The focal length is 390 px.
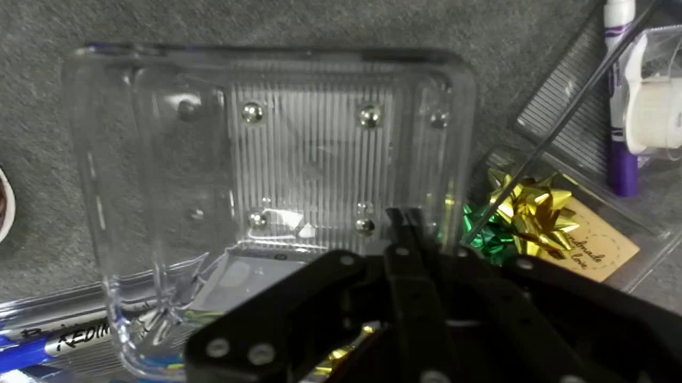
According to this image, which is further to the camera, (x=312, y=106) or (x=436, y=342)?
(x=312, y=106)

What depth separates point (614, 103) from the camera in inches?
10.63

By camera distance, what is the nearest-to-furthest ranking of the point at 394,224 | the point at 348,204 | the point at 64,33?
the point at 394,224
the point at 348,204
the point at 64,33

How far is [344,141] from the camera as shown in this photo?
0.171 meters

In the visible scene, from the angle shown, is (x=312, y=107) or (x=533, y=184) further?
(x=533, y=184)

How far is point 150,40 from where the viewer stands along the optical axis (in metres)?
0.227

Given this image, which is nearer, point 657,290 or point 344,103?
point 344,103

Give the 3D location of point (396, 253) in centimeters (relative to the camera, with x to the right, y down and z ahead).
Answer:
(1.7, 1.9, 12.6)

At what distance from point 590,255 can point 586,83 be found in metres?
0.120

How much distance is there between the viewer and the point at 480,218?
259 mm

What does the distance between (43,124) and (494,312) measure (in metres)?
0.270

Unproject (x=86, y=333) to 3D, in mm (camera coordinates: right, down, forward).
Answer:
(-179, 98, 273)

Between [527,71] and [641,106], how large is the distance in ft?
0.259

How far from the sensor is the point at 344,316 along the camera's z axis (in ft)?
0.398

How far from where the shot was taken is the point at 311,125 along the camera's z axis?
169 millimetres

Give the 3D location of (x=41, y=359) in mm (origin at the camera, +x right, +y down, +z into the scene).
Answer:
(-211, 117, 275)

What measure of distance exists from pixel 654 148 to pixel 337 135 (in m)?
0.243

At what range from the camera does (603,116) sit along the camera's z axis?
281mm

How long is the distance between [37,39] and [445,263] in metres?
0.250

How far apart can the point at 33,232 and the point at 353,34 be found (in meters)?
0.249

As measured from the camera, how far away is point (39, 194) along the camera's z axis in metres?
0.254

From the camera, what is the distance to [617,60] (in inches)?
10.18

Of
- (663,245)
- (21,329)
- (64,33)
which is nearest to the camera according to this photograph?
(64,33)
